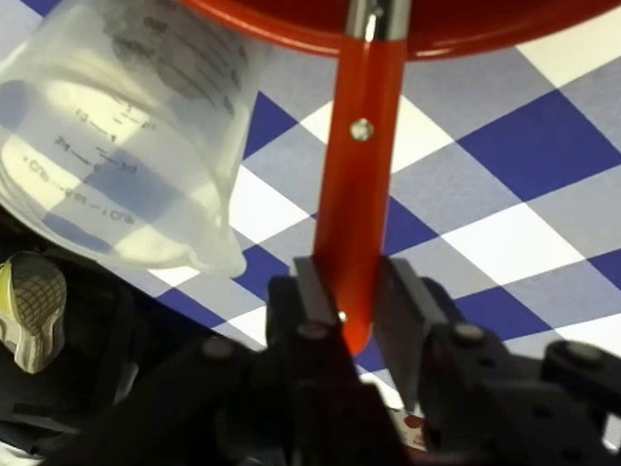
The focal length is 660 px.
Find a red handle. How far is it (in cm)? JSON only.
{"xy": [372, 60], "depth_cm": 14.5}
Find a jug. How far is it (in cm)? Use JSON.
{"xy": [97, 125], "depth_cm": 18.3}
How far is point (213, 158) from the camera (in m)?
0.186
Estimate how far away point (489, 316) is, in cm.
34.5
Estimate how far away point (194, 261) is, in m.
0.214
